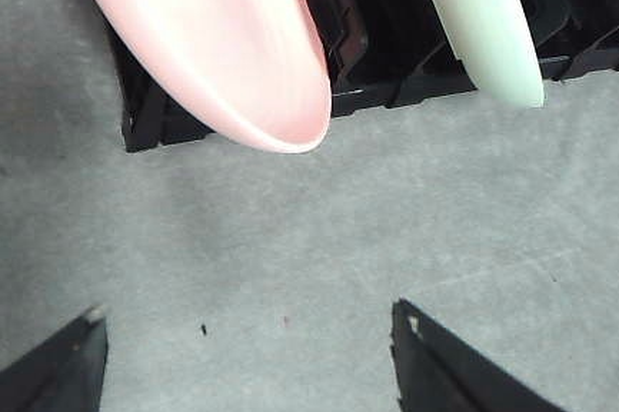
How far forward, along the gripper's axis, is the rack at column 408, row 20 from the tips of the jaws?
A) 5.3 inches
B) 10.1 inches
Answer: B
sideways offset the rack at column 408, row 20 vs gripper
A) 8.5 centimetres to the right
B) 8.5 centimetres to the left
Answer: A
